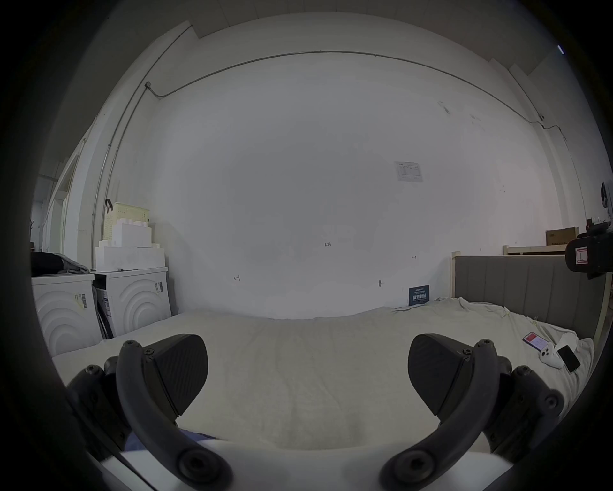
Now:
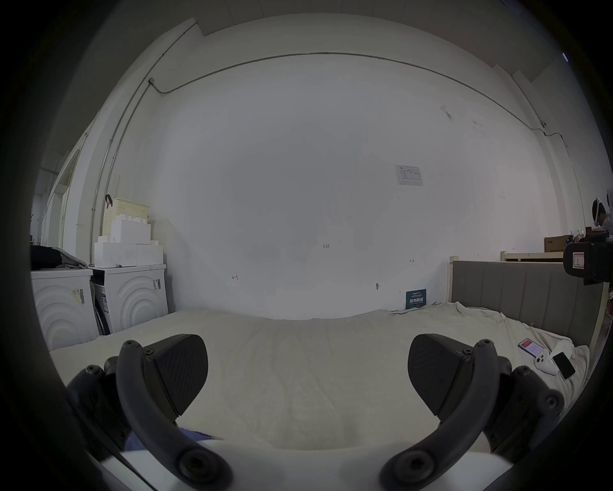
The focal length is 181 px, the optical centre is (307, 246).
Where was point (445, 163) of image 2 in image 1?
[444, 158]
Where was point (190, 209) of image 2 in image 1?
[191, 211]
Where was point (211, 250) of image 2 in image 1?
[212, 252]
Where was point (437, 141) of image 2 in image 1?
[436, 136]
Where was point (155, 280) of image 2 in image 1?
[157, 283]
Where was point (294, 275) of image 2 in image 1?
[296, 274]
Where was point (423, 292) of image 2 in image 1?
[426, 288]
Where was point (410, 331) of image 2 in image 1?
[414, 328]
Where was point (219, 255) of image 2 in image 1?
[221, 257]
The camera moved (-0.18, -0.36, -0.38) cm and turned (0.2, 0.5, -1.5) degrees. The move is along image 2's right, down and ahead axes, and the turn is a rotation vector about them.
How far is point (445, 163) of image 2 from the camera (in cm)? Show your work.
Same point in image 1: (444, 158)
Lens distortion: too large to triangulate
Depth by eye ≈ 114.7 cm
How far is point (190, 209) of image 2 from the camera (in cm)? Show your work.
Same point in image 1: (191, 211)
Lens distortion: too large to triangulate
Depth by eye ≈ 125.1 cm
